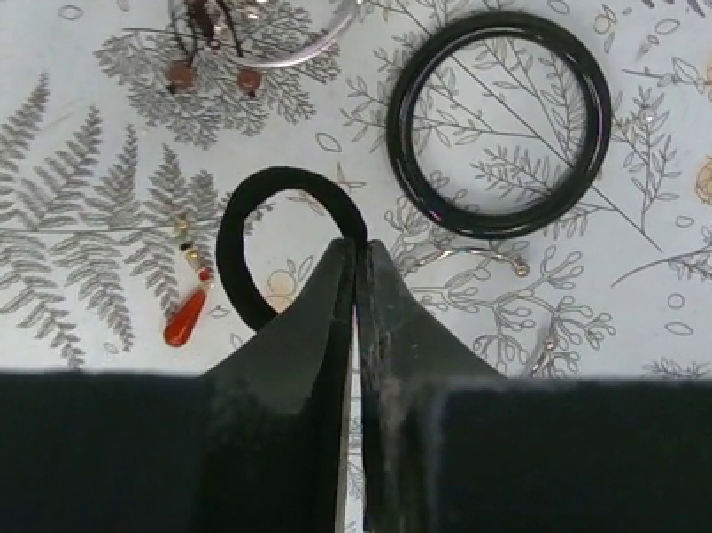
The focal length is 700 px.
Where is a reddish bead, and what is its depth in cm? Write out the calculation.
Location: (176, 332)
Edge pixels: (172, 343), (198, 290)
Size in the image = √((198 − 172)² + (343 − 290)²) = 59 px
Real size ≈ 2.0 cm
Distance = focal length × real size / size in the image = 700 × 2.0 / 59 = 23.7 cm
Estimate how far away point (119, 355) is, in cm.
23.8
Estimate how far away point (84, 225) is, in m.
0.229
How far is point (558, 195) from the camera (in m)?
0.239
